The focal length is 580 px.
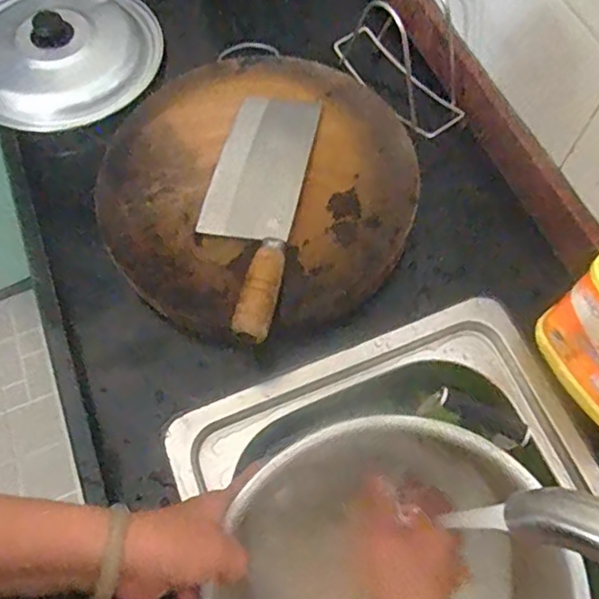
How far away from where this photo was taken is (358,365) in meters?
0.598

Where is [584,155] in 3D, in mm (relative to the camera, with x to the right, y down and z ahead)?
(275, -139, 565)

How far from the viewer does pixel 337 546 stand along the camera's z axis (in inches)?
20.49

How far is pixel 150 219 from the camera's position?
620 millimetres

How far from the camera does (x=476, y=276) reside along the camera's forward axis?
24.37 inches

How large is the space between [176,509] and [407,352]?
307 millimetres

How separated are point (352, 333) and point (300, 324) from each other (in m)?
0.057

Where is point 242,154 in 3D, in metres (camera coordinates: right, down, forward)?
(-0.062, -0.159, 0.638)

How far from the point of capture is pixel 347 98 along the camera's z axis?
2.223ft

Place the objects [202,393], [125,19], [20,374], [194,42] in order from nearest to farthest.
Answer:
[202,393], [125,19], [194,42], [20,374]

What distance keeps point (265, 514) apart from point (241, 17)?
796 millimetres

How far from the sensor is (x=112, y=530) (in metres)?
0.348

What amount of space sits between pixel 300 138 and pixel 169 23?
46.5cm

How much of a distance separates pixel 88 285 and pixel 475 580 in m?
0.467

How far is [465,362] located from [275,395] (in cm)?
19.9

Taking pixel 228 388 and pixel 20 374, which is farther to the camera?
pixel 20 374

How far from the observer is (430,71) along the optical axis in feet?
2.232

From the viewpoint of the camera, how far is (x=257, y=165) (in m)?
0.629

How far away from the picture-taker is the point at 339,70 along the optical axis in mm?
699

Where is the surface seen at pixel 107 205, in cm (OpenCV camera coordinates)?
(-21.1, -10.3, 63.7)

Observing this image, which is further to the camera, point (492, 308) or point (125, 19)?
point (125, 19)

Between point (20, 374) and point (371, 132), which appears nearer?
point (371, 132)

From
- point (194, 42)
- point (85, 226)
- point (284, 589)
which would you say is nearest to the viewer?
point (284, 589)
